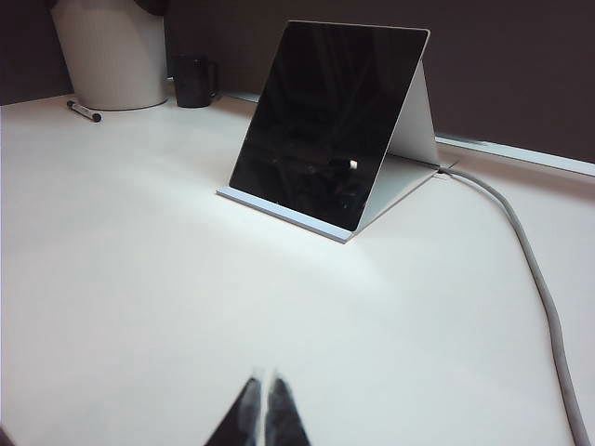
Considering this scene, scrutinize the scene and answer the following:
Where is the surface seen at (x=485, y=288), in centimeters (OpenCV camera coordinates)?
(15.7, 5.7, 36.6)

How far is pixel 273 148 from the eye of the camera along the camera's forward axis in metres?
0.520

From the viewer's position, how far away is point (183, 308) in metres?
0.335

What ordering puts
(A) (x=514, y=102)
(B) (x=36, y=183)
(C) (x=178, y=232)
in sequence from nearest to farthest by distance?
(C) (x=178, y=232), (B) (x=36, y=183), (A) (x=514, y=102)

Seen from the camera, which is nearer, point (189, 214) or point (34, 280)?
point (34, 280)

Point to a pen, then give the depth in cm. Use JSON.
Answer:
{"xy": [83, 111], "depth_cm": 81.2}

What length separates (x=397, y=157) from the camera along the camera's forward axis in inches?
25.03

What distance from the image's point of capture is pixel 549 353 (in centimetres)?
30.1

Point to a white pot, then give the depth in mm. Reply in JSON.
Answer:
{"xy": [112, 56], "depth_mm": 797}

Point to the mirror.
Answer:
(325, 121)

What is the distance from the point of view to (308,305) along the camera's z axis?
0.341m

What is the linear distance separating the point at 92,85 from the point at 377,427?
830 millimetres

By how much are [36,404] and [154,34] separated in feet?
2.496

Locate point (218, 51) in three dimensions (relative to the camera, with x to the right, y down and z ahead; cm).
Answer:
(-19.2, -38.9, 96.5)

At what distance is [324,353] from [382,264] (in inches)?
5.00

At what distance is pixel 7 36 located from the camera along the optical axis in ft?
2.628

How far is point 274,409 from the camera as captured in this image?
90 millimetres

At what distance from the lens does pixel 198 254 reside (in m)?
0.403

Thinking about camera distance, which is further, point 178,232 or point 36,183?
point 36,183

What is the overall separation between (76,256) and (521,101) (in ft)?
2.018
